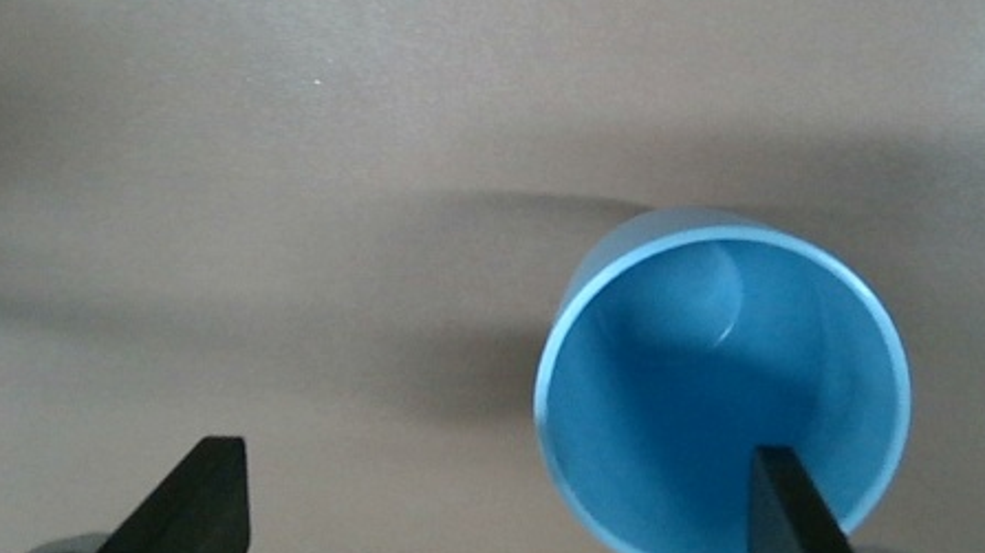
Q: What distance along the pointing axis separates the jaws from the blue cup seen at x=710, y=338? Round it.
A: 5 in
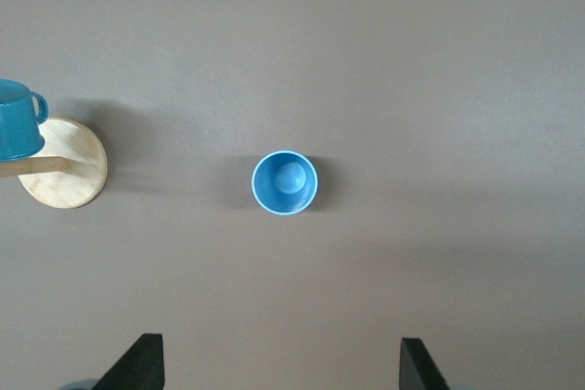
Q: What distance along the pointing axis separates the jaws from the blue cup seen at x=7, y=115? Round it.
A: 11 in
